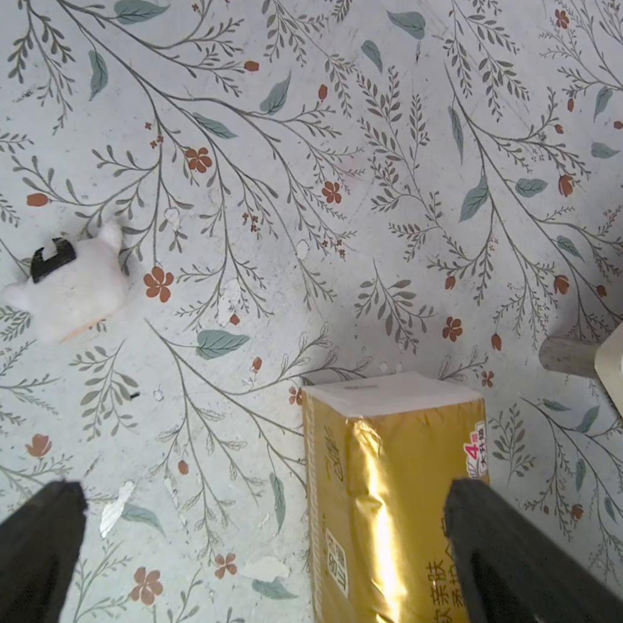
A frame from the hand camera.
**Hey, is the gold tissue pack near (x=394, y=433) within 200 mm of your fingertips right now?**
yep

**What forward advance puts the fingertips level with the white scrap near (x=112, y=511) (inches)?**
3.3 in

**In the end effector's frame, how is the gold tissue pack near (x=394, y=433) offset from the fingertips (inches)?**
2.1 in to the right, 2.2 in down, 2.8 in forward

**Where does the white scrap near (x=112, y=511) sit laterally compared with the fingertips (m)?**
0.091 m to the left

